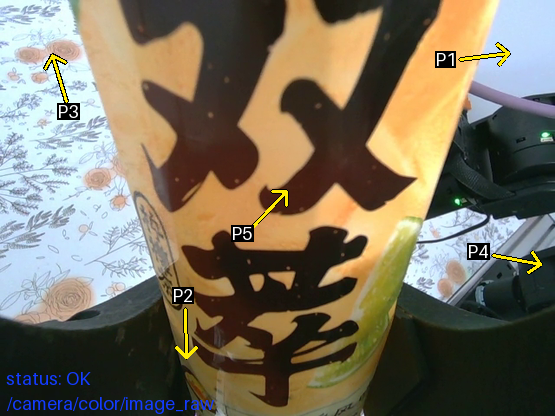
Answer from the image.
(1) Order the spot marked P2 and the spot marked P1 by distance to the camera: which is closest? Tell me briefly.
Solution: The spot marked P2 is in front.
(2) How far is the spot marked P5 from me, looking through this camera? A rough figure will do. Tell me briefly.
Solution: It's 6 cm away.
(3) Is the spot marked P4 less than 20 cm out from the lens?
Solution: nope
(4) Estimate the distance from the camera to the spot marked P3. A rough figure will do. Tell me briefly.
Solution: 45 cm.
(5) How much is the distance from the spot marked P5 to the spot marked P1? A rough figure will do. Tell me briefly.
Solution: About 80 cm apart.
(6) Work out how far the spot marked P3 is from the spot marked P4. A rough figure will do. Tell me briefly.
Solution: Looks like 70 cm.
